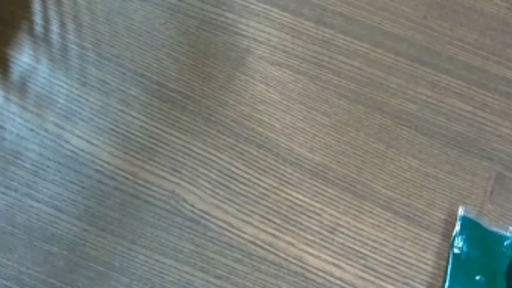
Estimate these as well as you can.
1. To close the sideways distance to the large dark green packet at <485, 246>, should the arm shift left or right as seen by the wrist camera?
right
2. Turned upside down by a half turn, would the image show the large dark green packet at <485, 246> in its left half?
yes
